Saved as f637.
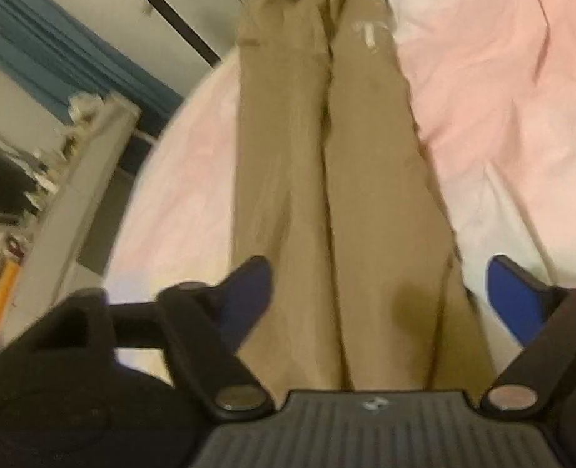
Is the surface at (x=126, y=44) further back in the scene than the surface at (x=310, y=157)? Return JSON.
{"estimate": true}
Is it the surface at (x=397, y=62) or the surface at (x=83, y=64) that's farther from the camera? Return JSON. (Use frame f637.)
{"estimate": "surface at (x=83, y=64)"}
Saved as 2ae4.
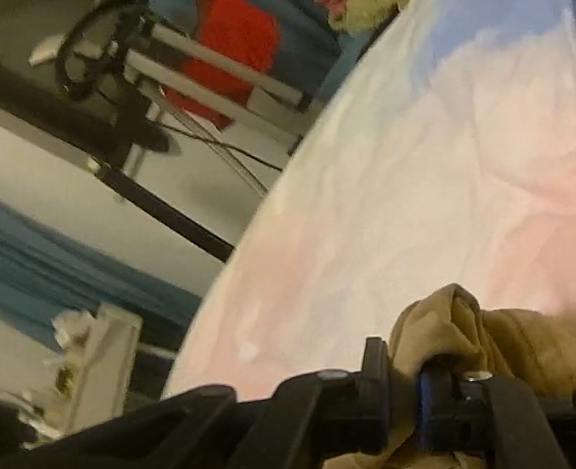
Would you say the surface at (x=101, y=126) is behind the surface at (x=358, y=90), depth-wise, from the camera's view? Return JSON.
{"estimate": true}
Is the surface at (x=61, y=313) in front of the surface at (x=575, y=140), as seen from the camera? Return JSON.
{"estimate": false}
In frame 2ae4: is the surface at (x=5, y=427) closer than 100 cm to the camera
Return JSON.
{"estimate": false}
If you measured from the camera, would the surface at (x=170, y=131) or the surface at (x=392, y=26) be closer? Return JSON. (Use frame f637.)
{"estimate": "surface at (x=392, y=26)"}
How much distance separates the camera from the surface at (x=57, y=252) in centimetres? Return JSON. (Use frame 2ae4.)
{"estimate_cm": 183.2}
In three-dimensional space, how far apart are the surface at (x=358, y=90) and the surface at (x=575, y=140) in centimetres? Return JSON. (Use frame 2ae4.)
{"estimate_cm": 31.4}
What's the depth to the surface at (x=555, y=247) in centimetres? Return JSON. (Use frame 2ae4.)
{"estimate_cm": 21.2}
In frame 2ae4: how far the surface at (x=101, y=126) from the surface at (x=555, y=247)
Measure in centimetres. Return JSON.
{"estimate_cm": 182.6}
